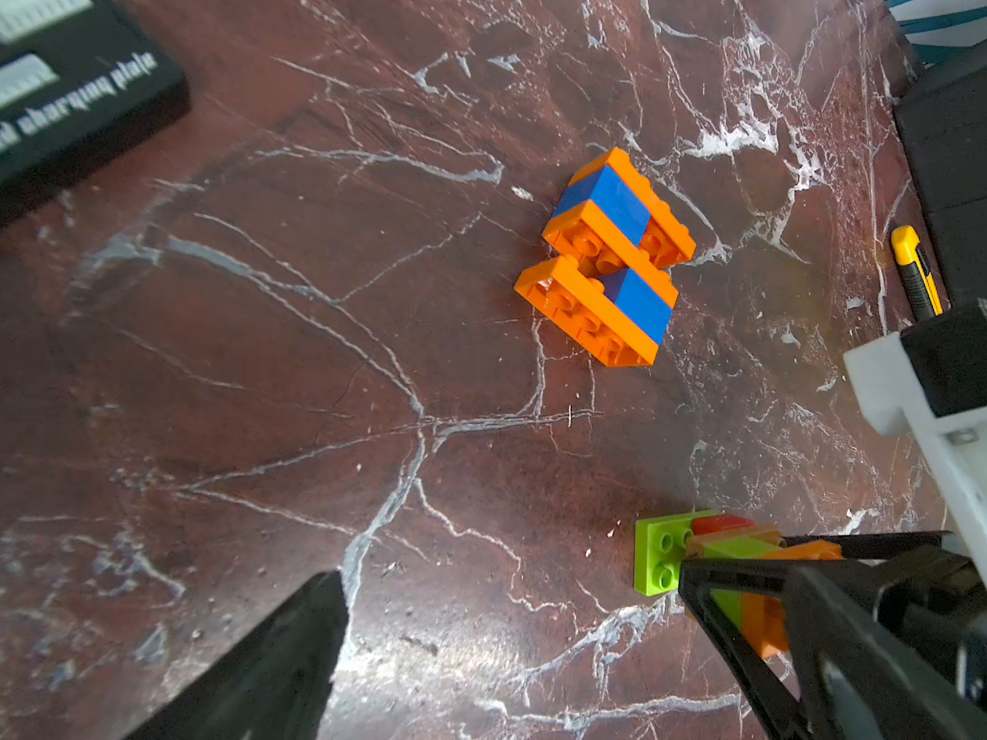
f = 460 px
I'd like to know the vertical offset, gripper frame, from my fingers' line to the orange-and-blue lego build at (606, 271). (in mm) 15 up
Should you shift left or right to be lined up with the orange-and-blue lego build at (606, 271)? right
